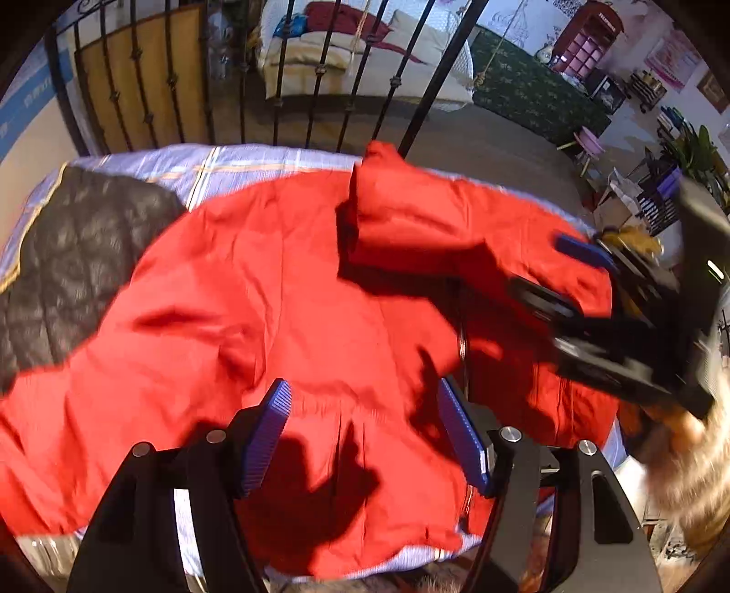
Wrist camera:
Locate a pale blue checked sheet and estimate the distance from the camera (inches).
(237,166), 15.4 in
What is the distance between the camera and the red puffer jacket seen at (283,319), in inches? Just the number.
10.4
